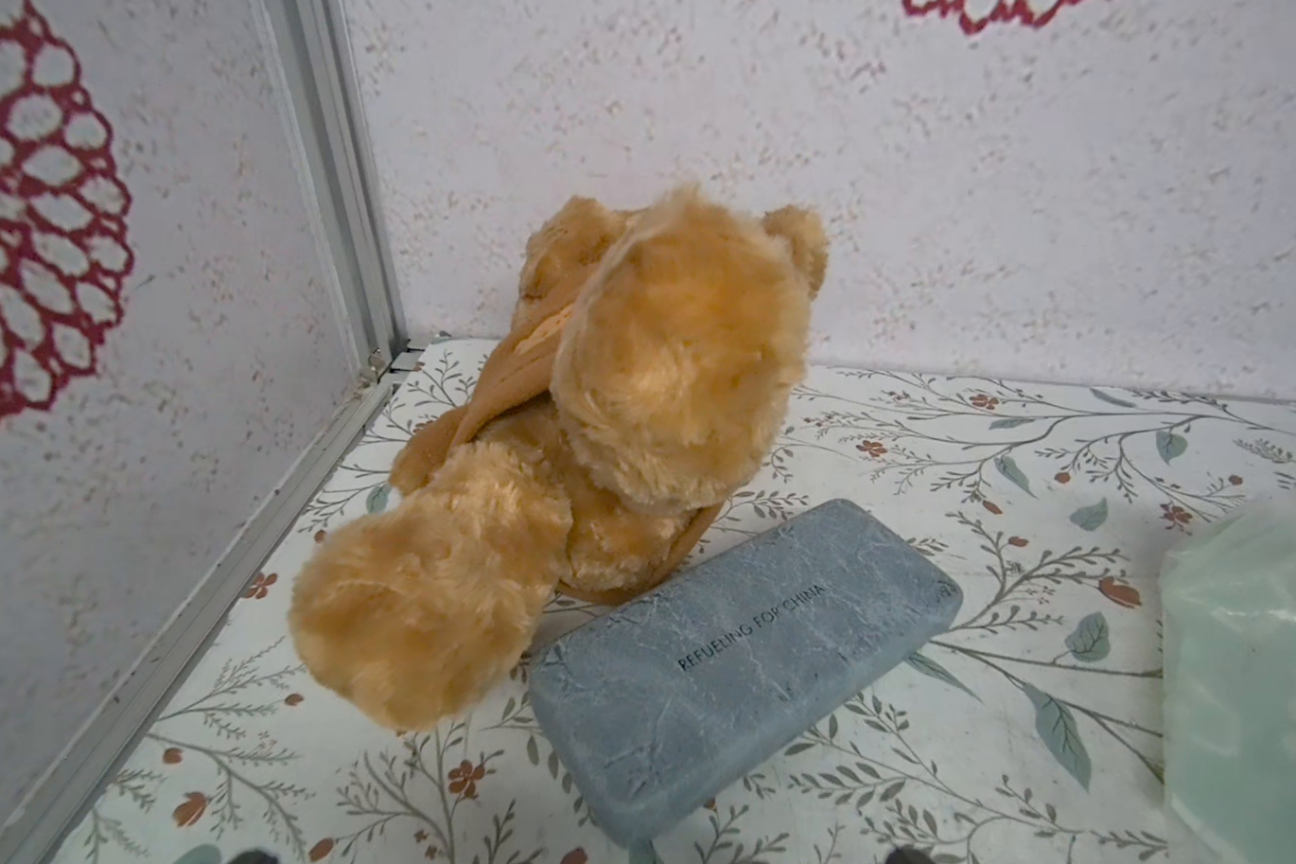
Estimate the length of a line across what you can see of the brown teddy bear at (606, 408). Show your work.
True size ≈ 15.7 cm
Endpoints: (387, 726), (740, 214)
Apparent size = √((740 - 387)² + (726 - 214)²) = 622 px
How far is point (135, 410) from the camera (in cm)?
31.5
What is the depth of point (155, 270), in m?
0.316
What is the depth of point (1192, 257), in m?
0.380
